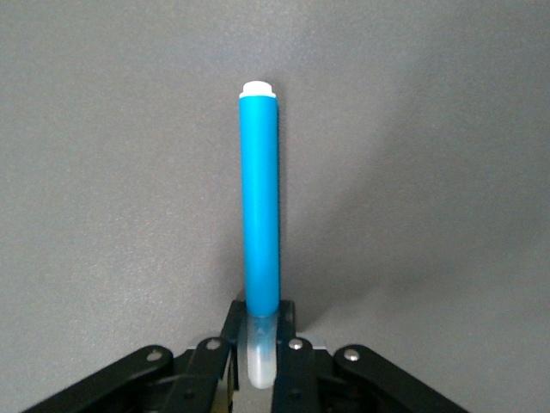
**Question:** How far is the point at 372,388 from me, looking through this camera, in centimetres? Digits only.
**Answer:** 9.5

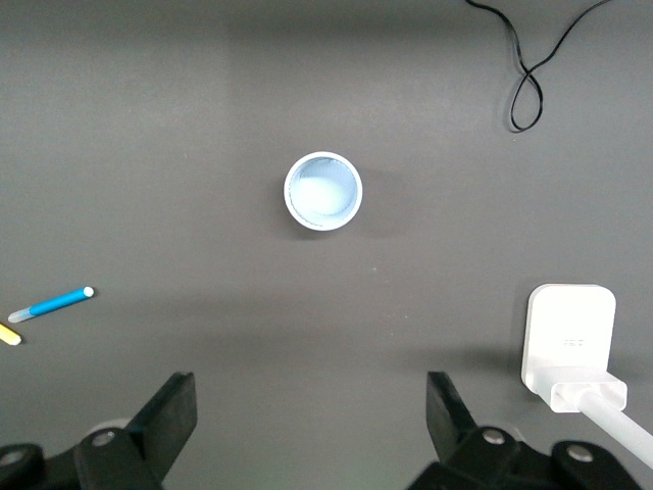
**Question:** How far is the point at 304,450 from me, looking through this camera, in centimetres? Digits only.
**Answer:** 62.9

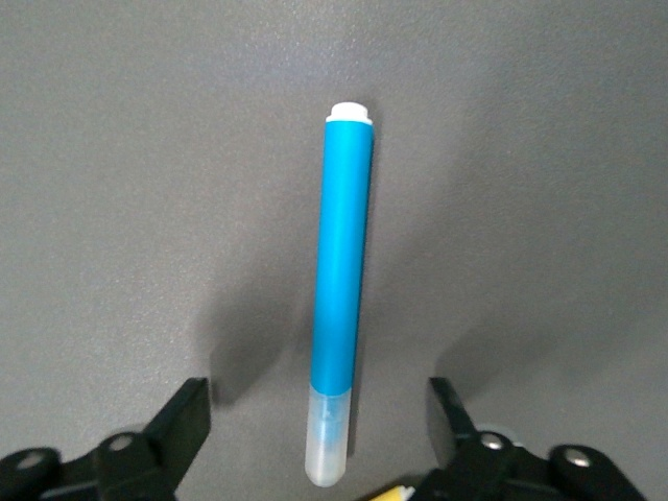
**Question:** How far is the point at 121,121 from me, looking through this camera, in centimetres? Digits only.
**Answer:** 14.2

